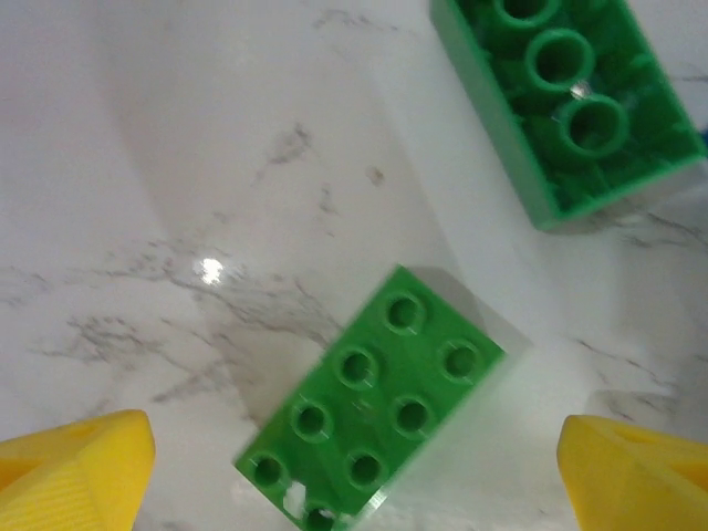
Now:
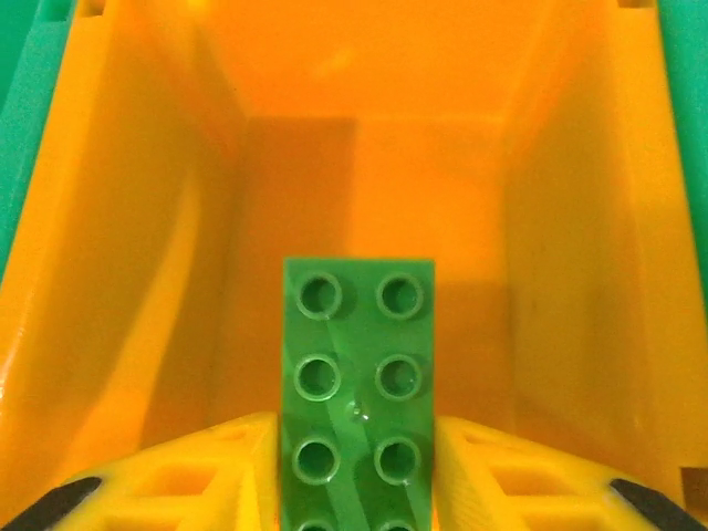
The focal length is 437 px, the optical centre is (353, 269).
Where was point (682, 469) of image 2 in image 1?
out of view
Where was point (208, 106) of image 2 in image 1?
out of view
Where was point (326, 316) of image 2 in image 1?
moved
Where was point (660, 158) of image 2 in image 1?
out of view
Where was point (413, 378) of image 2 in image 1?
moved
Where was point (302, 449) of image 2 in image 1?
moved
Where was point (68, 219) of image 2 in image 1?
out of view
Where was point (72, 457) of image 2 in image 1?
out of view
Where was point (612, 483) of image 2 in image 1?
on the gripper
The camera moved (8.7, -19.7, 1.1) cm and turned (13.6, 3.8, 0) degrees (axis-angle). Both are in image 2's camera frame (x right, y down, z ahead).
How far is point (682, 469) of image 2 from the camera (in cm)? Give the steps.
Match in image 1: out of view, so can't triangulate
Depth by eye ~ 6.2 cm
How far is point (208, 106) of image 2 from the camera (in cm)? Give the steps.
Match in image 1: out of view, so can't triangulate
Depth by eye ~ 13.6 cm
